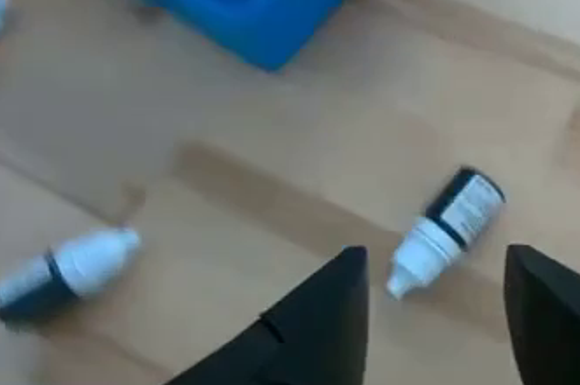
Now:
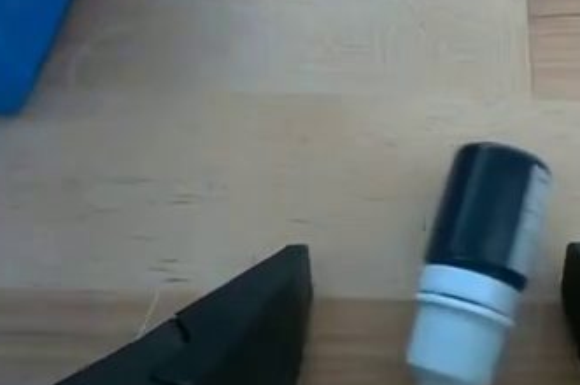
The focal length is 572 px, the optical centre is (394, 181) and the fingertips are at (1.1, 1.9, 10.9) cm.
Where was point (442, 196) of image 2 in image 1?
[443, 188]
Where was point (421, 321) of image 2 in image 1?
[406, 240]
